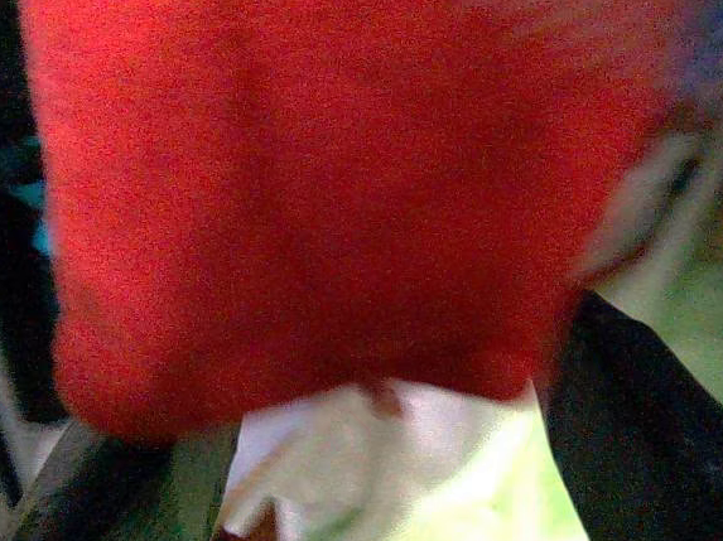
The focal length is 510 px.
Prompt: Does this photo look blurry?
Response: Yes, the photo looks blurry.

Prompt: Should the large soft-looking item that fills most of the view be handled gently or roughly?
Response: Gently

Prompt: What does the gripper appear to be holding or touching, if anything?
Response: A red, cloth-like item

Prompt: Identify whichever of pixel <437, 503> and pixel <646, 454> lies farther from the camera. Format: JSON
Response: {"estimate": "pixel <437, 503>"}

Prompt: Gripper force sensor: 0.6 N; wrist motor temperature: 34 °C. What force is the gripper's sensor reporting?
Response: The gripper force sensor reads 0.6 N.

